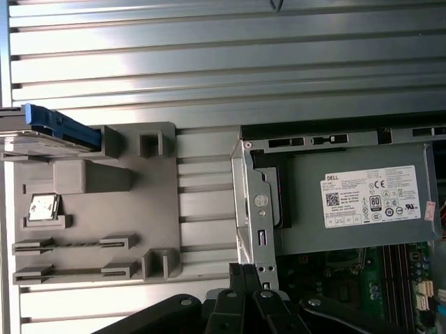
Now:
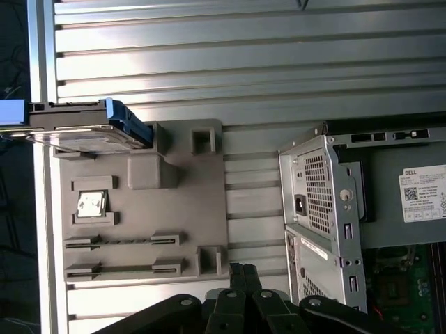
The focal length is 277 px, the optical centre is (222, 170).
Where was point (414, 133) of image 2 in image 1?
[332, 138]
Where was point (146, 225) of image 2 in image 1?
[99, 228]
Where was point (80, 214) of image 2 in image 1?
[31, 217]
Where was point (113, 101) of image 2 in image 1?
[31, 107]
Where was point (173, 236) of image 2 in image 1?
[122, 240]
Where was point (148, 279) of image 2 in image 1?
[101, 282]
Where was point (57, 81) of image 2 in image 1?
[12, 84]
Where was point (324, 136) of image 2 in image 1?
[241, 141]
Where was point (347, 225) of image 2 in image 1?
[261, 231]
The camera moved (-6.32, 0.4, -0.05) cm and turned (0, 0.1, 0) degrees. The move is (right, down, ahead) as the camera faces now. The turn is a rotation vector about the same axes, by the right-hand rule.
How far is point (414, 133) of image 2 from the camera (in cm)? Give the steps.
In image 1: (332, 138)
Lens distortion: small
Corrected for the turn = (332, 138) rotated by (0, -0.1, 0) degrees = (331, 138)
Disparity in x = 331 - 414 = -83 px
Pixels from centre = 331 - 222 = 109 px
Depth = (focal length · move right - pixels from centre · move ahead) / disparity = (277 · (-6.32) - 109 · (-0.05)) / (-83) = (-1750.64 - (-5.45)) / (-83) = -1745.19 / (-83) = 21.0 cm
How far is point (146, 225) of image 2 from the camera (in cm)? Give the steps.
In image 1: (99, 228)
Lens distortion: small
Corrected for the turn = (99, 228) rotated by (0, -0.1, 0) degrees = (98, 228)
Disparity in x = 98 - 146 = -48 px
Pixels from centre = 98 - 222 = -124 px
Depth = (focal length · move right - pixels from centre · move ahead) / disparity = (277 · (-6.32) - (-124) · (-0.05)) / (-48) = (-1750.64 - 6.2) / (-48) = -1756.84 / (-48) = 36.6 cm
